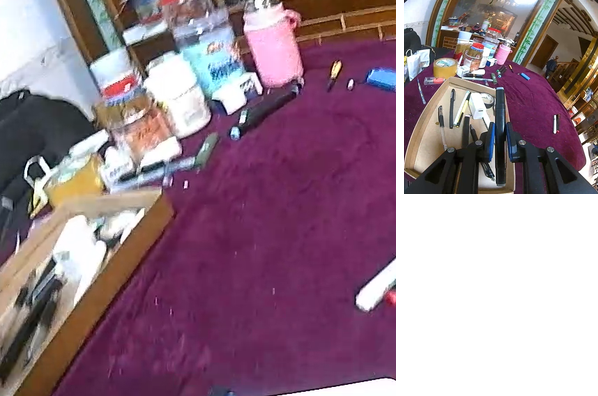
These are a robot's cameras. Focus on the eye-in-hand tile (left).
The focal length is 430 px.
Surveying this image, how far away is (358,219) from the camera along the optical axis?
0.360 m

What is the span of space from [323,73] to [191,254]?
1.501ft

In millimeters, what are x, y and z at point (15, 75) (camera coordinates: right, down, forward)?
(-872, -587, 1819)

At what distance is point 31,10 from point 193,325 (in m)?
2.037

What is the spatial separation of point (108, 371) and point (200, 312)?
9.6 centimetres

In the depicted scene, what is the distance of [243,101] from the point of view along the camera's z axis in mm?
719

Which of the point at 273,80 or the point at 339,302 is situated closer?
the point at 339,302

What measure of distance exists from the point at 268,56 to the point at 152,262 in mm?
437

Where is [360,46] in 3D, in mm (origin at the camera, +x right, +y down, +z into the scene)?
(298, -313, 773)

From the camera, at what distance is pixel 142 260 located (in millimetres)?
454

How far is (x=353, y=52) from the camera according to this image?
0.756m

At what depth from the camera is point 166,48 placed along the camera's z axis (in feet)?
5.467

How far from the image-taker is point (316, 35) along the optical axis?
1.320m

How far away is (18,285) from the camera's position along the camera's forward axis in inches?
20.93

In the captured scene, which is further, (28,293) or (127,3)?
(127,3)

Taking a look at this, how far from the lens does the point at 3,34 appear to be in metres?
1.758

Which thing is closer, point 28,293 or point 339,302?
point 339,302

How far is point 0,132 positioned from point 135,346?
57.12 inches

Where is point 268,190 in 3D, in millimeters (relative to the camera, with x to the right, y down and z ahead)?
(75, -8, 460)

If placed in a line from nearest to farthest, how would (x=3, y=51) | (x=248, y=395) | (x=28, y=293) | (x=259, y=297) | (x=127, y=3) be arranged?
1. (x=248, y=395)
2. (x=259, y=297)
3. (x=28, y=293)
4. (x=127, y=3)
5. (x=3, y=51)

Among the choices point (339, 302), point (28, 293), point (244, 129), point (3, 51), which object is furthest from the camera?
point (3, 51)

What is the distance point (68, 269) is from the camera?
46.5 cm

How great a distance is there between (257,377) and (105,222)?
306 millimetres
